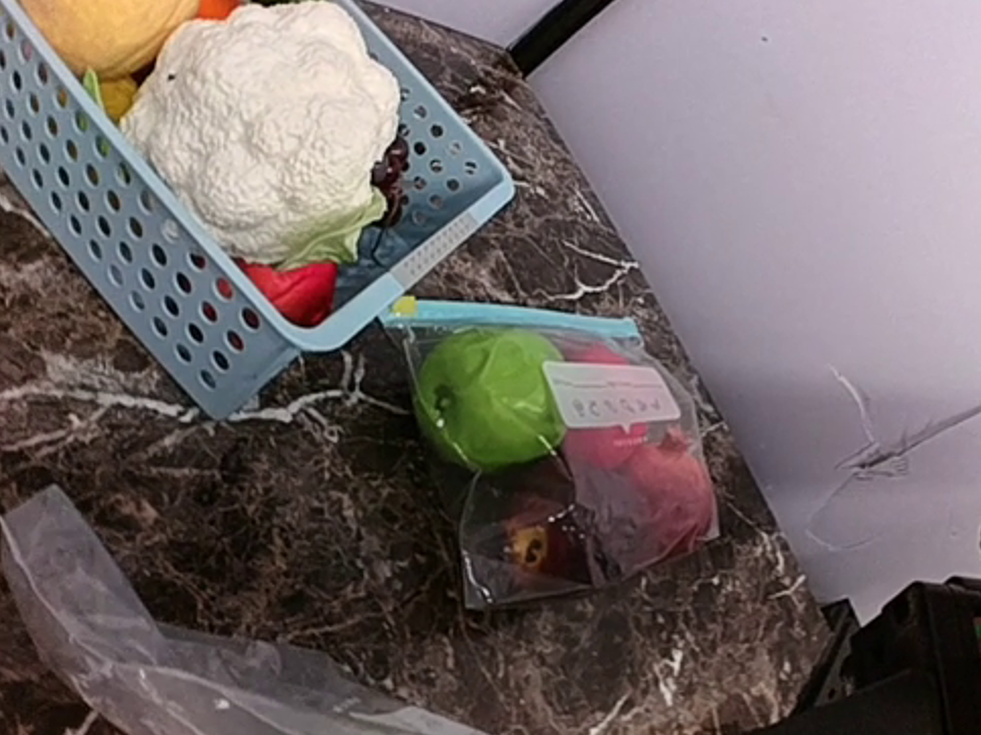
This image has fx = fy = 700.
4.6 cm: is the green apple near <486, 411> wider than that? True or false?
True.
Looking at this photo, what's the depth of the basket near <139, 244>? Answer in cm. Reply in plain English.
In this image, the depth of the basket near <139, 244> is roughly 21.7 cm.
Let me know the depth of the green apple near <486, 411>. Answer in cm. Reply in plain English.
The green apple near <486, 411> lies at roughly 31.4 cm from the camera.
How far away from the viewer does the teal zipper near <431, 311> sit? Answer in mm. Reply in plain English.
The z-distance from the camera to the teal zipper near <431, 311> is 336 mm.
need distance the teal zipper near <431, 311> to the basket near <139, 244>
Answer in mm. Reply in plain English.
In the real scene, the teal zipper near <431, 311> and the basket near <139, 244> are separated by 149 mm, point to point.
